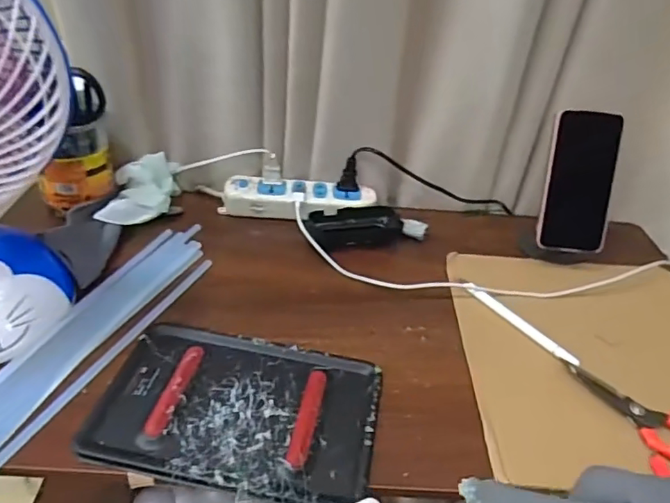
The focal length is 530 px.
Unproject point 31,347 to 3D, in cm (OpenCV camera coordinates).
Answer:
(-25.4, 8.1, 44.6)

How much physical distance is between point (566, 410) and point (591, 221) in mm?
245

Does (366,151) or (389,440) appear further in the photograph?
(366,151)

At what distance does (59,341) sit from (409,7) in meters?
0.47

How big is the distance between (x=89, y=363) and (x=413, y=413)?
279 mm

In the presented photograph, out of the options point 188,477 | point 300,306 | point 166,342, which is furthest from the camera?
point 300,306

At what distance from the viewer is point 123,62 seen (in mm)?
601

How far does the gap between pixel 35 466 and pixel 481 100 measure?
1.819 feet

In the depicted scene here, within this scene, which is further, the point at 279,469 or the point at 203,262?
the point at 203,262

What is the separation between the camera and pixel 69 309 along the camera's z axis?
488 millimetres

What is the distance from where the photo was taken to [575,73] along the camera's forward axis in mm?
598

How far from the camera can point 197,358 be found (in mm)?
462

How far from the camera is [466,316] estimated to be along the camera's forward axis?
540 millimetres

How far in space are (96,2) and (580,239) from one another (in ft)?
1.91

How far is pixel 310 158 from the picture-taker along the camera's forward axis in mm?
670

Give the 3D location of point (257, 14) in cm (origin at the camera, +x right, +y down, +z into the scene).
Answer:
(-8.0, -24.5, 55.2)

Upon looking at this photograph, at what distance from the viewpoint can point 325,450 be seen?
0.41 metres

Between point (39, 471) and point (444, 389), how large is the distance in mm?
324

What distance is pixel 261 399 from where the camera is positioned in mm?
436

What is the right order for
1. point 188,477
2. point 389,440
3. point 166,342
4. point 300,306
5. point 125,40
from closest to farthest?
point 188,477
point 389,440
point 166,342
point 300,306
point 125,40

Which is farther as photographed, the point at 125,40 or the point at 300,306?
the point at 125,40

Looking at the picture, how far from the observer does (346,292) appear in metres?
0.56

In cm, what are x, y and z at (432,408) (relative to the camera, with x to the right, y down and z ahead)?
(8.3, 13.2, 45.0)
